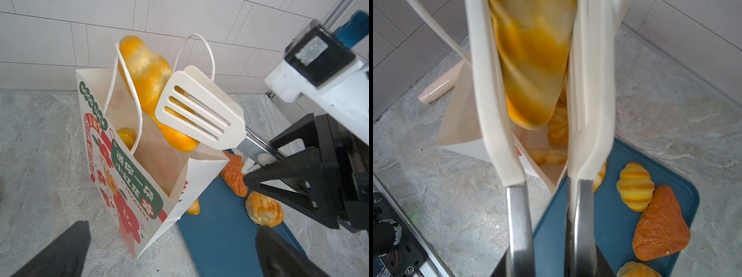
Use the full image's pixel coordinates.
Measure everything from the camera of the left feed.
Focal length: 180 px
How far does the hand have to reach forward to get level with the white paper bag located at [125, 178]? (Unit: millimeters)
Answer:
118 mm.
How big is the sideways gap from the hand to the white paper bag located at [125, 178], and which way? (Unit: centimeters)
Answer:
6.0 cm left.
